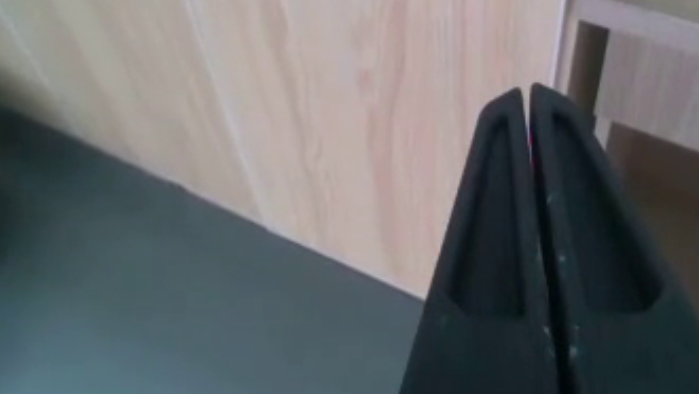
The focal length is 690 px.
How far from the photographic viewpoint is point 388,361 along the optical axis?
104.1 cm

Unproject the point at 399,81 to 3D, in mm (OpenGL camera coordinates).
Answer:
(48, 112, -679)

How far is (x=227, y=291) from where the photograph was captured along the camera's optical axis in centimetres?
114.6

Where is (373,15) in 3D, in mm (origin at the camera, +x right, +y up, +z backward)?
(21, 164, -625)

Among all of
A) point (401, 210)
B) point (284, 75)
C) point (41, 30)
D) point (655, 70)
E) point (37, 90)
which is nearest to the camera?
point (655, 70)

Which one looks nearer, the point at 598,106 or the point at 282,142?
the point at 598,106

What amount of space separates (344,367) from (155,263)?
1.220ft

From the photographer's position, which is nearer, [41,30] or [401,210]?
[401,210]

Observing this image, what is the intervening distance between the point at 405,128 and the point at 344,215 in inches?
9.48

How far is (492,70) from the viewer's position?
1.976 ft

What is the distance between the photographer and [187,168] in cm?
106.7

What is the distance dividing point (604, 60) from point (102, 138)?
0.845m

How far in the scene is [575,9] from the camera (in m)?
0.514

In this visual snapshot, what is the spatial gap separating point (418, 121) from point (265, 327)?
0.519 m

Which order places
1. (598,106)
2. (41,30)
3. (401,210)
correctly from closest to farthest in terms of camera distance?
(598,106) < (401,210) < (41,30)

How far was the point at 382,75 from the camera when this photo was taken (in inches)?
26.91

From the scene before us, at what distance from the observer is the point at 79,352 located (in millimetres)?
1124

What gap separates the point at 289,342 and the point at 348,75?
0.516 metres

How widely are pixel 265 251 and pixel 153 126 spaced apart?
287 millimetres

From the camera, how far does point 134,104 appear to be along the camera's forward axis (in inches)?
39.21

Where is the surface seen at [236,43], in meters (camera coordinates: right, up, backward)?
(-0.124, 0.166, -0.765)

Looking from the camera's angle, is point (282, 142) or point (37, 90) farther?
point (37, 90)

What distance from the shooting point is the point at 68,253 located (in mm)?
1230
